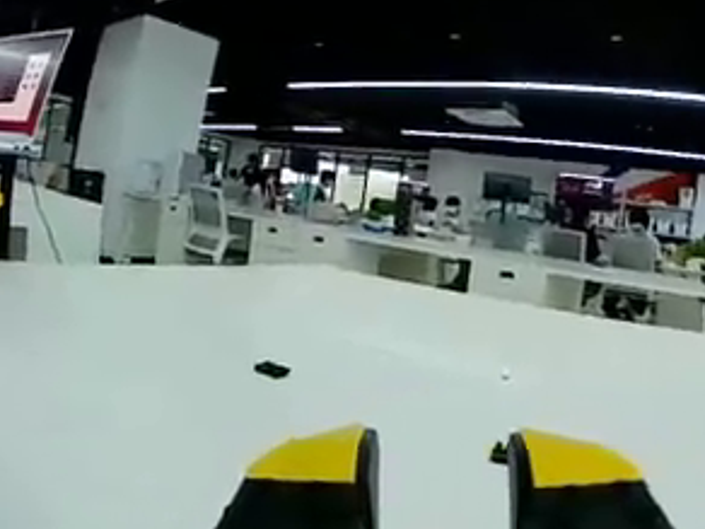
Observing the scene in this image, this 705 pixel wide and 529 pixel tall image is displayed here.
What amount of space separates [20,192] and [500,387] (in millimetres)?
2345

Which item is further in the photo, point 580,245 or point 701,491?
point 580,245

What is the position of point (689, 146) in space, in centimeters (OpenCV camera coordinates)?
(289.6, -99.7, 363.0)

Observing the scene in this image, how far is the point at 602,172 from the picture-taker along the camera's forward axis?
4.08 meters

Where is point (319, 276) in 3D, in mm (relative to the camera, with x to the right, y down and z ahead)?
(-73, 27, 1134)

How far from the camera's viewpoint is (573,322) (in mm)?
898

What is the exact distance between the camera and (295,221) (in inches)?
126.35

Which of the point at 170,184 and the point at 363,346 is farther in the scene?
the point at 170,184

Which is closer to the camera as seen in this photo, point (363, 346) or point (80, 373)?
point (80, 373)

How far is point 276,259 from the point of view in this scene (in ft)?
10.54

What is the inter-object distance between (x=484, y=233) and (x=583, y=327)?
3117 mm

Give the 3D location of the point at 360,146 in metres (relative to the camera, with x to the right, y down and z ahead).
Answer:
(0.064, -1.083, 4.603)

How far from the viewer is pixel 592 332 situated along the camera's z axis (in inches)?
31.57

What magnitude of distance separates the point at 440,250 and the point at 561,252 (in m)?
1.73

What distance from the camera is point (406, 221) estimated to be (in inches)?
142.58

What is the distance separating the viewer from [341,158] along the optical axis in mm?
4646

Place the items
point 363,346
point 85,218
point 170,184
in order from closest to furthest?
1. point 363,346
2. point 85,218
3. point 170,184

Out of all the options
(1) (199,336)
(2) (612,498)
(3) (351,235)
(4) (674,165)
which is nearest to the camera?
(2) (612,498)

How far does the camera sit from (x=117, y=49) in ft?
14.43

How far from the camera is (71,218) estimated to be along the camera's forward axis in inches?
85.79

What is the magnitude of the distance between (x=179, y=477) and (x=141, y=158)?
4678 millimetres

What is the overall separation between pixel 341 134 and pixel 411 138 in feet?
2.25
